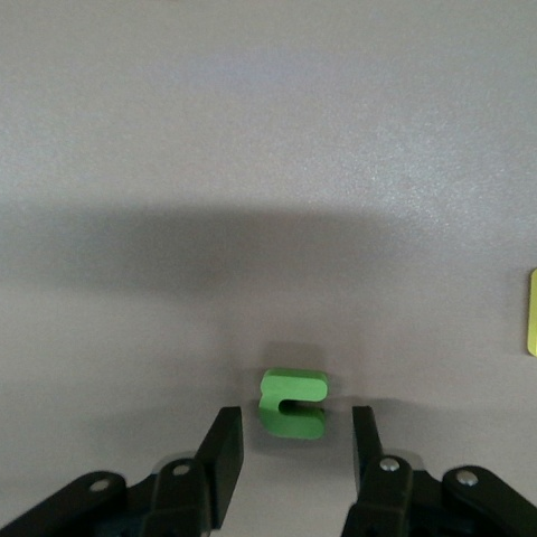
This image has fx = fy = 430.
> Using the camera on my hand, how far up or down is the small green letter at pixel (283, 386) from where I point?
2.0 centimetres up.
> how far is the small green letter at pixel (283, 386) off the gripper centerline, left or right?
0.4 centimetres to the left.
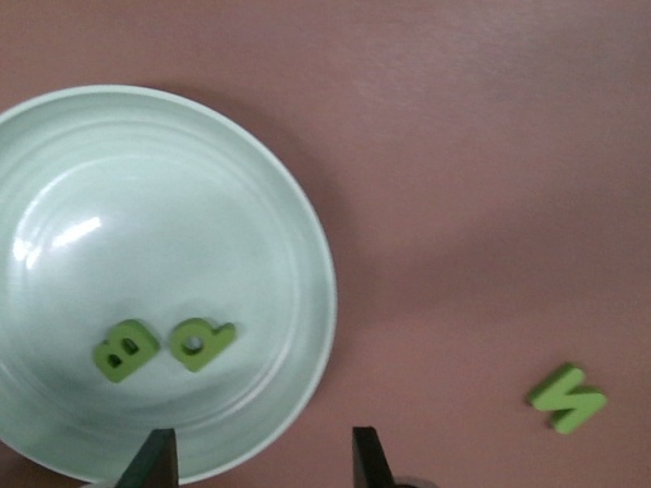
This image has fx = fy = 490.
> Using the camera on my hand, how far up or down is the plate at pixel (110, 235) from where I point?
6.7 centimetres up.
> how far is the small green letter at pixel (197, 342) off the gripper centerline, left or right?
4.0 centimetres to the left.
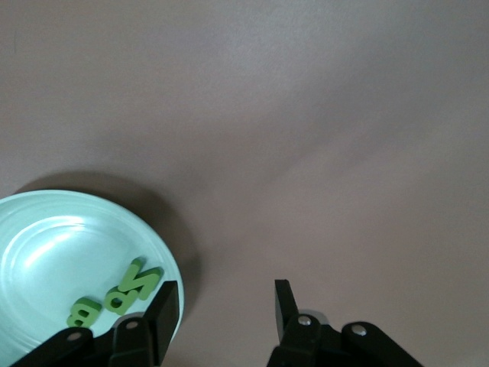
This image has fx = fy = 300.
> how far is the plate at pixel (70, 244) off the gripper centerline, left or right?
14.7 centimetres to the left.
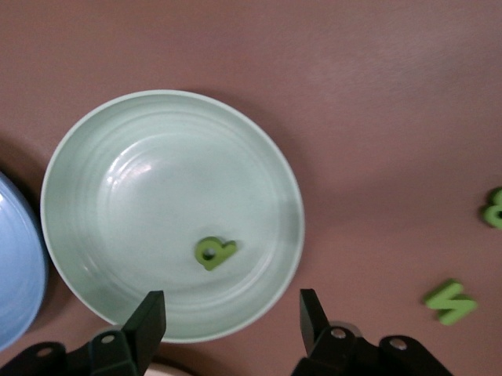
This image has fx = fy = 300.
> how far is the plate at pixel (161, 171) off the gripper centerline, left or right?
6.1 centimetres to the left.
